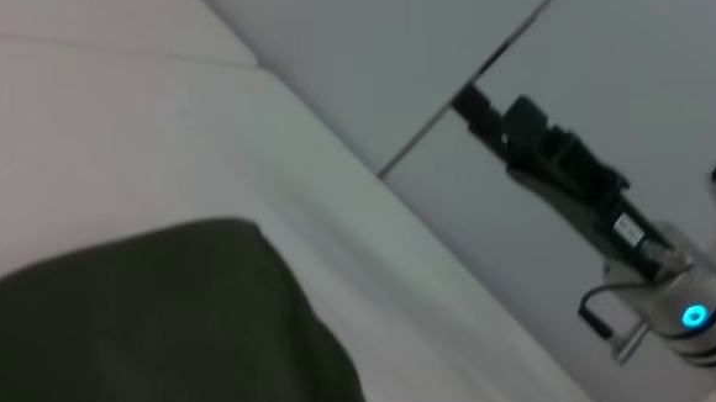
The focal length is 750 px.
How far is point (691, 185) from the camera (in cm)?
70.0
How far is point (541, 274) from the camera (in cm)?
74.7
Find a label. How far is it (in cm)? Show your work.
Position in the image: (627, 228)
Opposite edges: (617, 219), (639, 240)
Span in pixels = √((639 − 617)² + (240 − 219)²) = 30 px
Actual span ≈ 1.8 cm
Depth = focal length × actual span ÷ span in pixels = 750 × 1.8 ÷ 30 = 45.0 cm
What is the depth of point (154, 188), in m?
0.466
